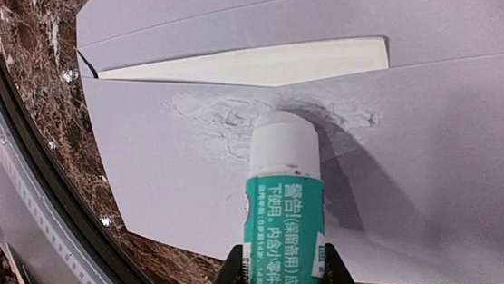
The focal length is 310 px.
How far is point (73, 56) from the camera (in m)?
0.145
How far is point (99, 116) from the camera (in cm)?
14.5
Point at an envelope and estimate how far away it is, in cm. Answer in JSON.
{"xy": [450, 151], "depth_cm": 8.8}
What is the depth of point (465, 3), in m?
0.077
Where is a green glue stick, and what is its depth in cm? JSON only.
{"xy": [285, 217], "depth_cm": 7.5}
